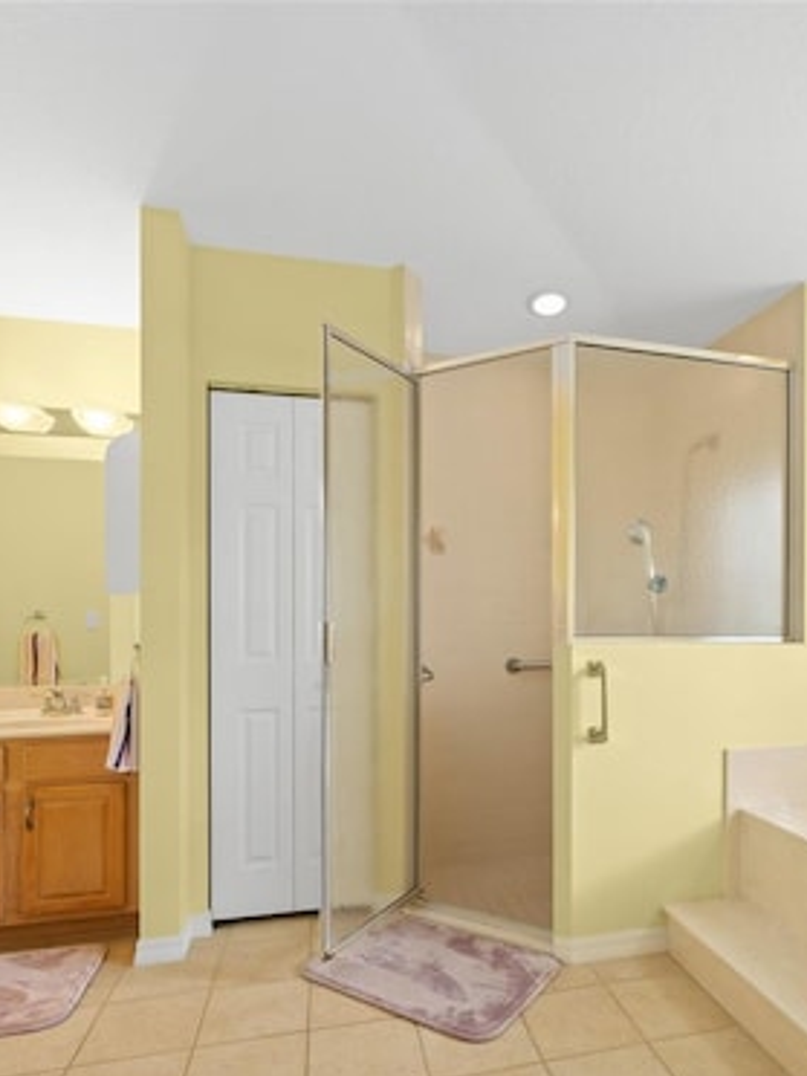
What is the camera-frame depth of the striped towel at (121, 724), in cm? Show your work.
Edges: (129, 675), (120, 773)
Real size across the view ≈ 34.5 cm
Size in pixels = √((129 − 120)² + (773 − 675)²) = 98 px
Focal length ≈ 710 px
Depth = focal length × real size / size in pixels = 710 × 34.5 / 98 = 249.9 cm
